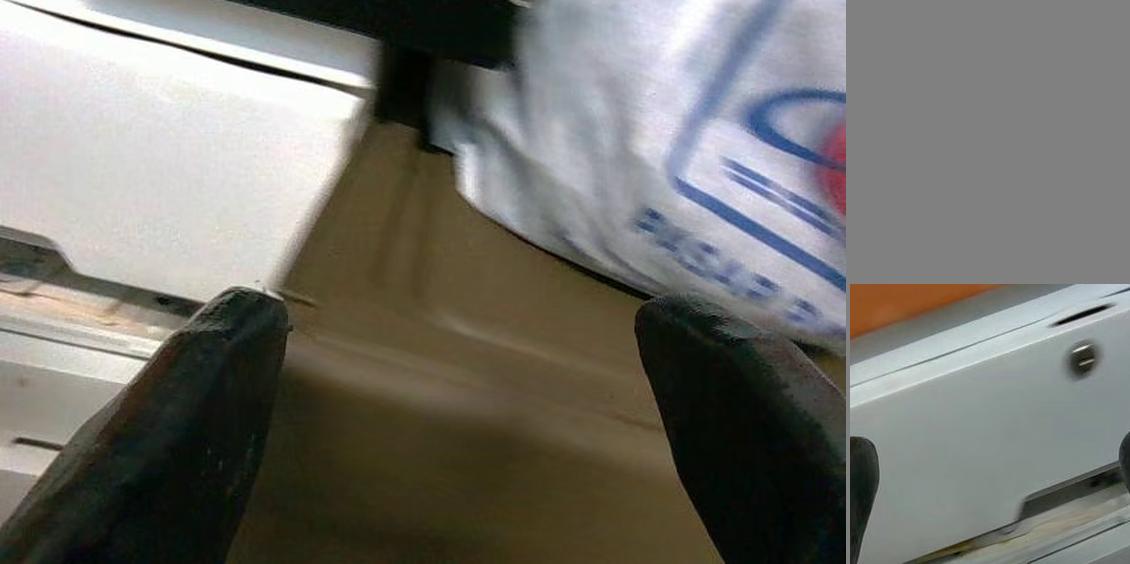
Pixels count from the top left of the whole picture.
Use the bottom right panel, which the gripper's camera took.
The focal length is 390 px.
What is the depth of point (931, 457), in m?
0.24
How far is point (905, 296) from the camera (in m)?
0.20
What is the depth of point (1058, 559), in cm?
40.5
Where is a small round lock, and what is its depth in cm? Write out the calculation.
Location: (1082, 357)
Edge pixels: (1070, 369), (1096, 349)
Size in the image = √((1096 - 1070)² + (369 - 349)²) = 33 px
True size ≈ 1.9 cm
Distance = focal length · true size / size in the image = 390 · 1.9 / 33 = 22.5 cm
